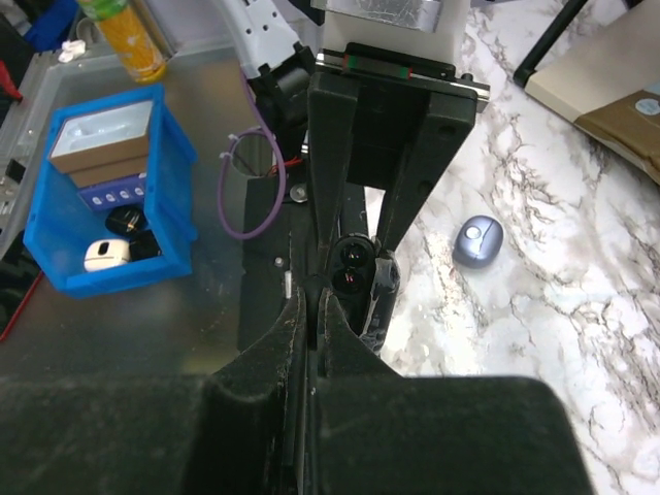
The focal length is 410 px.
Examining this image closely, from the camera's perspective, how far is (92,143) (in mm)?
487

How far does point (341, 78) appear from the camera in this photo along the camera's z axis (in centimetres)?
17.1

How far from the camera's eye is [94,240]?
1.725 ft

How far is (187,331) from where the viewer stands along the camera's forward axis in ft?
1.574

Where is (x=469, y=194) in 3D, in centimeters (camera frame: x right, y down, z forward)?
(17.1, -6.9, 50.6)

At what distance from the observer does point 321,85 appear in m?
0.169

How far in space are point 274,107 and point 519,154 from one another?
31.5 centimetres

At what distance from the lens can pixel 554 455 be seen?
0.098 feet

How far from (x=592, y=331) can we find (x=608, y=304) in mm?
36

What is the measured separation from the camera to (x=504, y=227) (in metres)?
0.478

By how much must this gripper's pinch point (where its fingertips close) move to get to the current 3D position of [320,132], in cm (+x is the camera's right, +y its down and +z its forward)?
(0.0, -7.3, 3.6)

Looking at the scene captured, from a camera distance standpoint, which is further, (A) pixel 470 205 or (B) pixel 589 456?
(A) pixel 470 205

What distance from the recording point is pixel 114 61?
75.6 cm

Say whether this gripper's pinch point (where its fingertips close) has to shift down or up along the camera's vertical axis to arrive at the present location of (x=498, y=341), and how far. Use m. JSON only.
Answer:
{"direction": "down", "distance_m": 0.077}

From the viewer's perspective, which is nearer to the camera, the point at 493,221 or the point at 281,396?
the point at 281,396

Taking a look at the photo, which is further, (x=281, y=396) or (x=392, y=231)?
(x=392, y=231)

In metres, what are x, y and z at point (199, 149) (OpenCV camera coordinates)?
(-0.201, -0.152, 0.610)

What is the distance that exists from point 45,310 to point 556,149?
0.696m

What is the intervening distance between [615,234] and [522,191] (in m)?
0.111

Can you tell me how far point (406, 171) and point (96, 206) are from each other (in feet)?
1.617

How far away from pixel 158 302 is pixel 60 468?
516mm

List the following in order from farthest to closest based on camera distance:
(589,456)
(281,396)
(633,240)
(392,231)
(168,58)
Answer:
1. (168,58)
2. (633,240)
3. (589,456)
4. (392,231)
5. (281,396)

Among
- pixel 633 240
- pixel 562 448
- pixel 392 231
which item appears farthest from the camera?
pixel 633 240

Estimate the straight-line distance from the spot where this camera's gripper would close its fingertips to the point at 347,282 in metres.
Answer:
0.073

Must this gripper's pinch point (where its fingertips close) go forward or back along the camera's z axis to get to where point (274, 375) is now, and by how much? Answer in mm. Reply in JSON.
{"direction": "back", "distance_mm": 72}

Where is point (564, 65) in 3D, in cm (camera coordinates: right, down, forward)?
(31.4, -24.9, 54.1)

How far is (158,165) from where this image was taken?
0.462 meters
